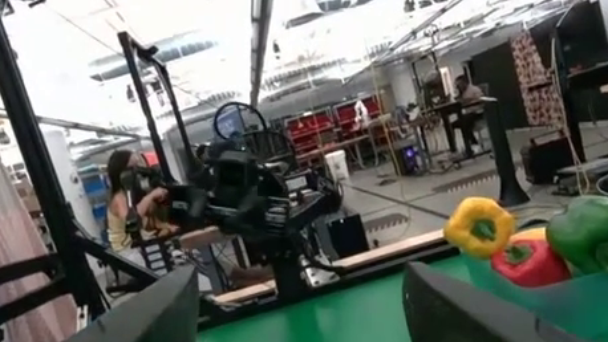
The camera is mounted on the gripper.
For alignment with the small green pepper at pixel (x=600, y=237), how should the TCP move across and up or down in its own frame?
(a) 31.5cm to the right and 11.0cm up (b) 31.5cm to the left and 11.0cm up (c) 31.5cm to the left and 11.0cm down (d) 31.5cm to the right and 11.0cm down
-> d
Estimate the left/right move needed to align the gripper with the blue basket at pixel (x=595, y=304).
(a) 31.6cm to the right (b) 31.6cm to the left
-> a
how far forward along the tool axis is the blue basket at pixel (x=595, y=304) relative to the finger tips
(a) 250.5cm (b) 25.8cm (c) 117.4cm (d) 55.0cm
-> b
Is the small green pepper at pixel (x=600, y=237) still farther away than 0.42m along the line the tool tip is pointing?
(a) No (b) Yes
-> a
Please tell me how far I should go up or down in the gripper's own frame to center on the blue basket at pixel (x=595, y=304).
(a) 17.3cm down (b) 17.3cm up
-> a
